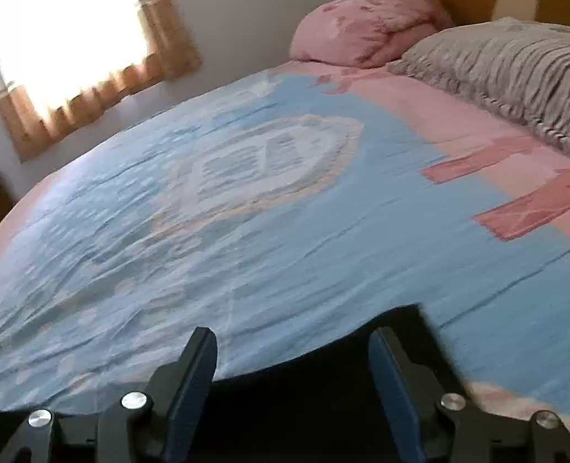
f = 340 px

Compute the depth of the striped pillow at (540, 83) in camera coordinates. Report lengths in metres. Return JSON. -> {"estimate_m": 0.318}
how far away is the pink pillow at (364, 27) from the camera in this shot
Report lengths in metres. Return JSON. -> {"estimate_m": 0.826}
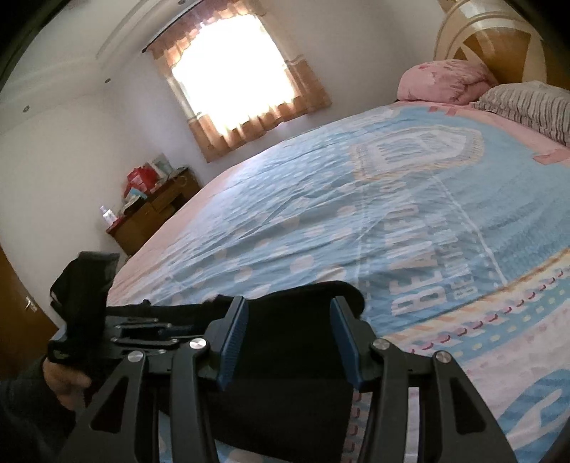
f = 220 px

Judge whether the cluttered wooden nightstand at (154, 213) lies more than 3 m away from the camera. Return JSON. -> {"estimate": false}
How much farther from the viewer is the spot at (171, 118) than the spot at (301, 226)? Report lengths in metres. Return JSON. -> {"estimate_m": 1.756}
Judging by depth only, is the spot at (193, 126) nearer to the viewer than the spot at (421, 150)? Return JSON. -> {"estimate": false}
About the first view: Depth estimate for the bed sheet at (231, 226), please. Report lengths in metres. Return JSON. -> {"estimate_m": 0.384}
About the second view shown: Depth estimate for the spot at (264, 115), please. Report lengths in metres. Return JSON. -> {"estimate_m": 1.958}
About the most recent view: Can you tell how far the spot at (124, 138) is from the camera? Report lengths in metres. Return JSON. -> {"estimate_m": 2.046}
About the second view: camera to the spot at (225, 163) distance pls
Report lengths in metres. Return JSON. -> {"estimate_m": 2.344}
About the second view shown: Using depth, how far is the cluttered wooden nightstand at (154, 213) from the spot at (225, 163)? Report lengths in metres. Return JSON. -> {"estimate_m": 0.999}
